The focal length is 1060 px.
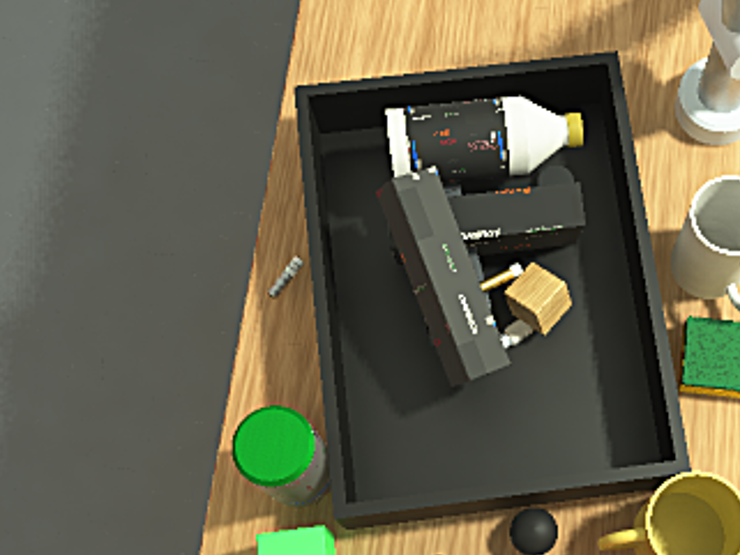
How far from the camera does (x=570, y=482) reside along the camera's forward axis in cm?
85.5

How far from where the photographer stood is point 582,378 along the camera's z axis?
958 millimetres

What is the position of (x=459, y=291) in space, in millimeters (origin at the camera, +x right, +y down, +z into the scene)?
(76, 11, 895)

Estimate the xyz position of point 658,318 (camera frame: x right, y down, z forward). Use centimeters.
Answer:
(24.9, 3.4, 89.6)

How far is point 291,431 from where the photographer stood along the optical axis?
33.49 inches

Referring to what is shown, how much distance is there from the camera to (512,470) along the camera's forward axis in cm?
93.6

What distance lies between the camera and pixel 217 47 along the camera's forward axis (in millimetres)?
1915

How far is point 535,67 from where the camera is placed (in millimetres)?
993

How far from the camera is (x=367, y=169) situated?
1.057 m

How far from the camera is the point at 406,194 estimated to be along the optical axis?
89.9 cm

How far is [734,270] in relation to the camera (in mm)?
904

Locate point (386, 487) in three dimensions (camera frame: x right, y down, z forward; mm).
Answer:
(14, 188, 945)
